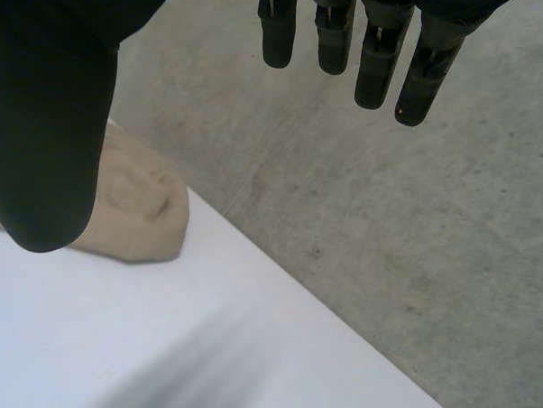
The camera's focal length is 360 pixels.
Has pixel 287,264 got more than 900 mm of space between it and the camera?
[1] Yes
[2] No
[2] No
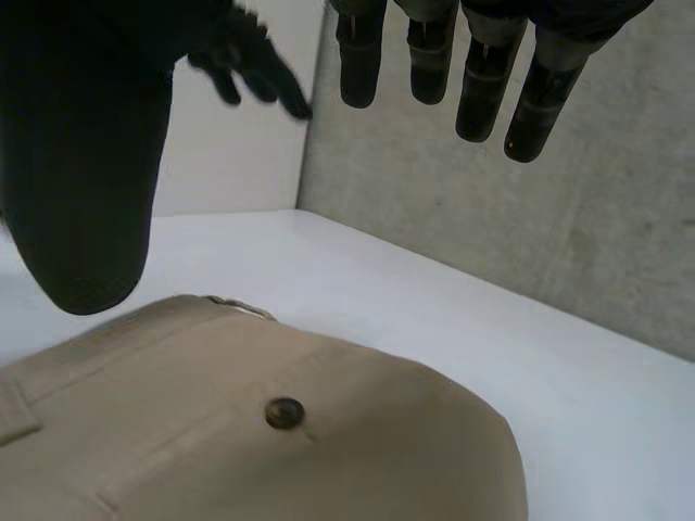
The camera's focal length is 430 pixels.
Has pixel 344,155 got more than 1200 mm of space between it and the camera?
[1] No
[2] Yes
[1] No
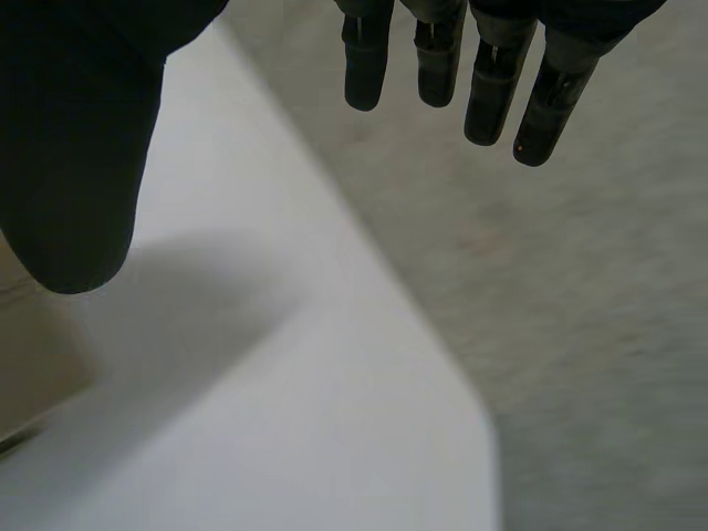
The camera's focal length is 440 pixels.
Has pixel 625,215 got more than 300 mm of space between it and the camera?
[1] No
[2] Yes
[2] Yes
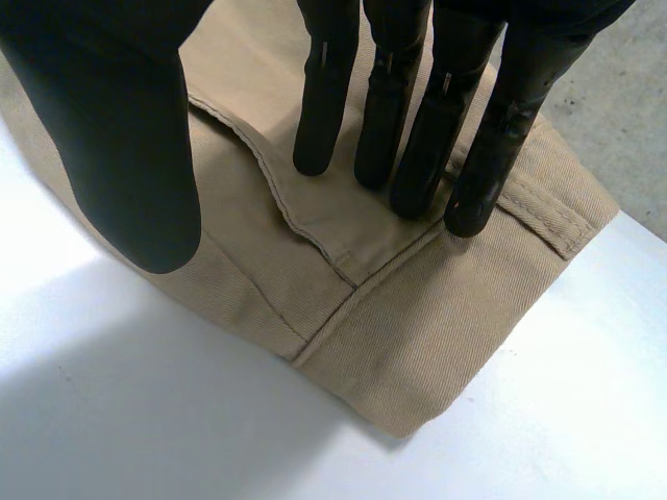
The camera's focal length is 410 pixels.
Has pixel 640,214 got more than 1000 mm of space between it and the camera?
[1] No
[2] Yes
[1] No
